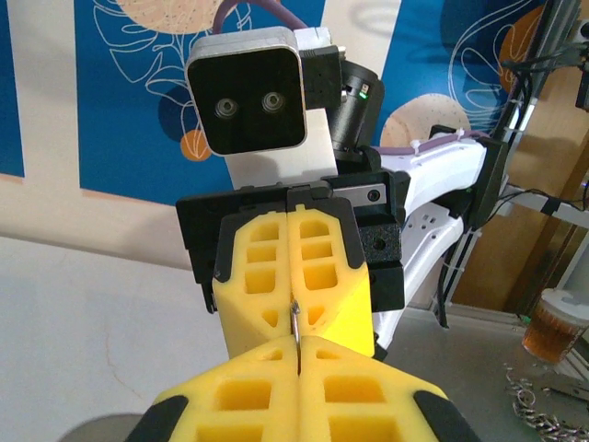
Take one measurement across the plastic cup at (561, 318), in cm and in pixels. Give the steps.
Real span ≈ 13.5 cm
Opposite edges: (543, 358), (572, 296)
Apparent span = √((572 - 543)² + (358 - 296)²) = 68 px
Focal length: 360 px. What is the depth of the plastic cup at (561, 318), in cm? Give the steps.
Distance = focal length · real span / apparent span = 360 · 13.5 / 68 = 71.5 cm
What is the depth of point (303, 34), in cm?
13.8
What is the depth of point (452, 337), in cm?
72.4
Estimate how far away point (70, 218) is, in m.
0.76
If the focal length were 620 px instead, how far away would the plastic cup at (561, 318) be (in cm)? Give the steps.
Distance = focal length · real span / apparent span = 620 · 13.5 / 68 = 123.1 cm
